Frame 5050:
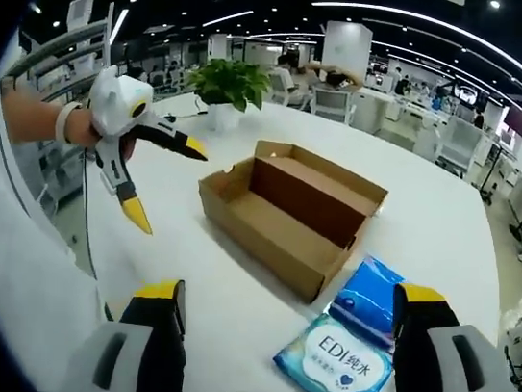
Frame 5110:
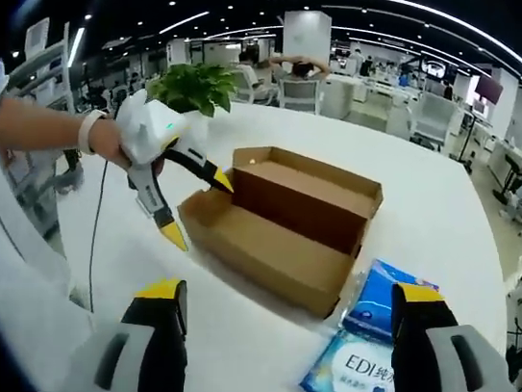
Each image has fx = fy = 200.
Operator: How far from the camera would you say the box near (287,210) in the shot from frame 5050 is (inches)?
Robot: ~17.6 in
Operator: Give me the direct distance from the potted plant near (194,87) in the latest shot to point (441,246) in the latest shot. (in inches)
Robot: ~34.1 in
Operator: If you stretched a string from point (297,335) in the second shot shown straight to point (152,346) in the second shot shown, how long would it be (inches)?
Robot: ~10.2 in
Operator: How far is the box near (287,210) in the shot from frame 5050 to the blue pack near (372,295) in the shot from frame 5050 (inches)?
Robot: ~10.3 in
